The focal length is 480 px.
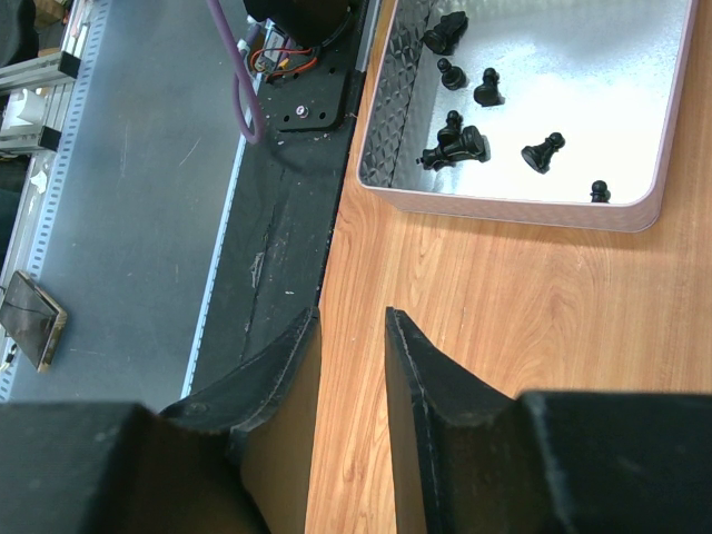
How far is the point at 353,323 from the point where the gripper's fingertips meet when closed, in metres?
0.207

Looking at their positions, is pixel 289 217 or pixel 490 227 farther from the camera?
pixel 289 217

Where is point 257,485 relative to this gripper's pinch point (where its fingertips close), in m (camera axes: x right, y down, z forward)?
(-0.005, 0.010, -0.090)

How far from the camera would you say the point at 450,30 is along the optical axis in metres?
0.340

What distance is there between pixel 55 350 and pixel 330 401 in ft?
1.333

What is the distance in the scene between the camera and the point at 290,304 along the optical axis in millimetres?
387

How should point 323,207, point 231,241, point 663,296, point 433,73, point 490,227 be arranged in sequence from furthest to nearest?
point 231,241
point 323,207
point 433,73
point 490,227
point 663,296

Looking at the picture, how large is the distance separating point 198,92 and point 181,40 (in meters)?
0.089

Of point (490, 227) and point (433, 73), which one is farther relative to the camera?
point (433, 73)

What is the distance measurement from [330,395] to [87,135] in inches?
19.99

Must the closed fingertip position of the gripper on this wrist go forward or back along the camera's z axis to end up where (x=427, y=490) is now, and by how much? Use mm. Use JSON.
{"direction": "back", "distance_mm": 90}

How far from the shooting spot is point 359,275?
0.359m

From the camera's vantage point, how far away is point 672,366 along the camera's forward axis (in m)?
0.245

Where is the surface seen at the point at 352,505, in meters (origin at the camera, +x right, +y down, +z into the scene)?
(-0.003, 0.165, 0.329)

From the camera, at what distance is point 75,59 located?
2.185 ft

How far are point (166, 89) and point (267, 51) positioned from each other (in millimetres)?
160

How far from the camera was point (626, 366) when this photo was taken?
25.6cm

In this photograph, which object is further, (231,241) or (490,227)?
(231,241)

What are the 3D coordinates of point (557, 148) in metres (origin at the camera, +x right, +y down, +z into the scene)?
(0.124, -0.073, 0.293)

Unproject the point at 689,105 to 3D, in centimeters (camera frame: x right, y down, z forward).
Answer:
(18.3, -8.9, 26.1)

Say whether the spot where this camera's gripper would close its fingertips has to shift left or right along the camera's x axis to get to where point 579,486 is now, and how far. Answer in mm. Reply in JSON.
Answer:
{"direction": "right", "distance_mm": 21}

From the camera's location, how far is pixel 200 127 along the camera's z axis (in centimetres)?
49.3

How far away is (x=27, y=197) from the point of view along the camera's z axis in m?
0.690

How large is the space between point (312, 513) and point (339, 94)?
32.4 centimetres

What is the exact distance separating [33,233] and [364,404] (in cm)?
57.7

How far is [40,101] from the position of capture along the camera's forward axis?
725 mm

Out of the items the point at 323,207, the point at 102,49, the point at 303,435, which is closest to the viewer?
the point at 303,435
